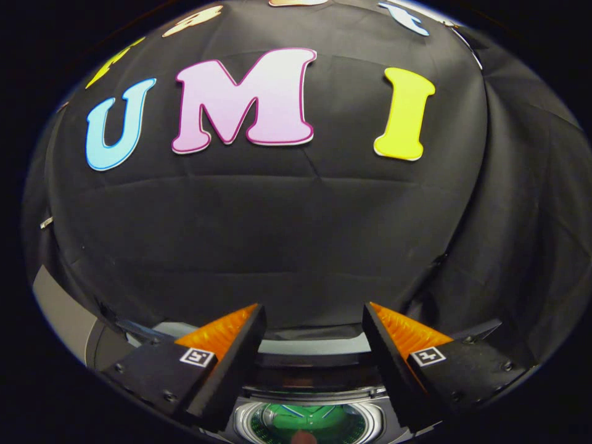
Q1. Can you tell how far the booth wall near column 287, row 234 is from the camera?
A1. 21 in.

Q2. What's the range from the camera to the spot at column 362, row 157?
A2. 18 in.

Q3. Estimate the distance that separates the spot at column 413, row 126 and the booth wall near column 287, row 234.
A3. 19 in.

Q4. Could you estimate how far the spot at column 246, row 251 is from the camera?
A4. 22 in.

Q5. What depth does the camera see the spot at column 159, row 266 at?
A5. 22 in.

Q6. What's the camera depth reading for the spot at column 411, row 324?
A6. 4 in.

